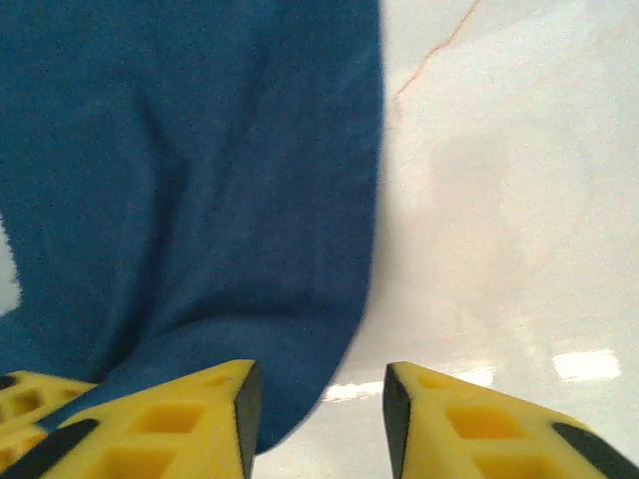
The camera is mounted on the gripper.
Out of the point at (401, 352) and the point at (475, 53), closest to the camera is the point at (475, 53).
Between the point at (56, 191) and the point at (463, 257), the greater distance from the camera belongs to the point at (56, 191).
The depth of the point at (540, 155) is six inches.
The estimated distance from the point at (204, 330) to the point at (475, 53) is six inches.
